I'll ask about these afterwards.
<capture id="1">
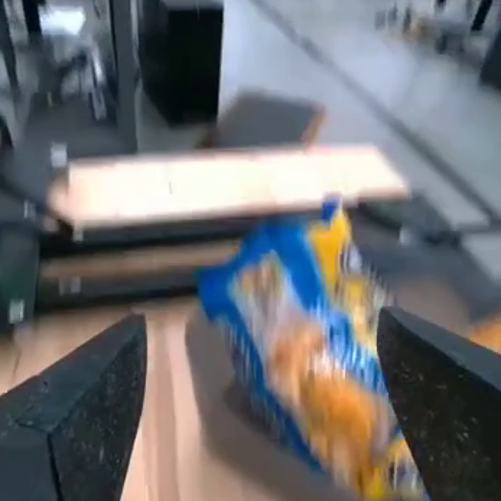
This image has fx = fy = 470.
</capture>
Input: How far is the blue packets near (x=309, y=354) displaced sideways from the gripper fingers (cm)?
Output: 3.7 cm right
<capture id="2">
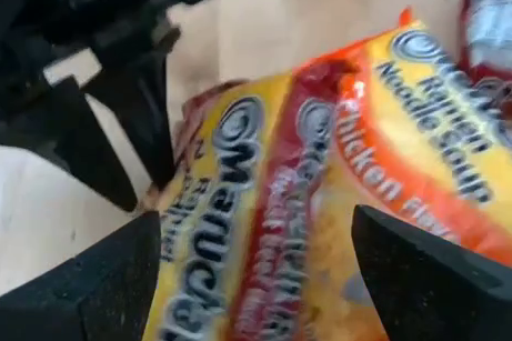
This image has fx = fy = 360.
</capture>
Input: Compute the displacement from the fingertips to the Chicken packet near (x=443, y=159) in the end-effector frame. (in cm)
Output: 6.9 cm right, 1.5 cm up and 2.5 cm forward
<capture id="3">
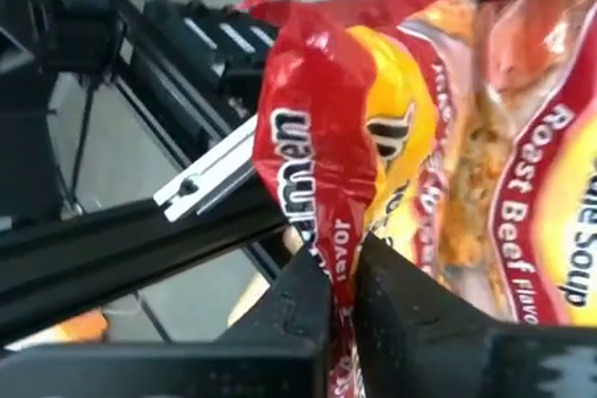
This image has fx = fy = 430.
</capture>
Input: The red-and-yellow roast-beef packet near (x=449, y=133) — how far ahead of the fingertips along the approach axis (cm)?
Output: 3.0 cm
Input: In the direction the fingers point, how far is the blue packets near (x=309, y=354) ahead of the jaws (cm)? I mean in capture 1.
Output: 10.6 cm
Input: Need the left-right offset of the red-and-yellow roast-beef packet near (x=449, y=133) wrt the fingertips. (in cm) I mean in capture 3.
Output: 3.7 cm right
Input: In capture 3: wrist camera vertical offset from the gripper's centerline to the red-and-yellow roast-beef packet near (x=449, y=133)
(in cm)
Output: 2.5 cm up
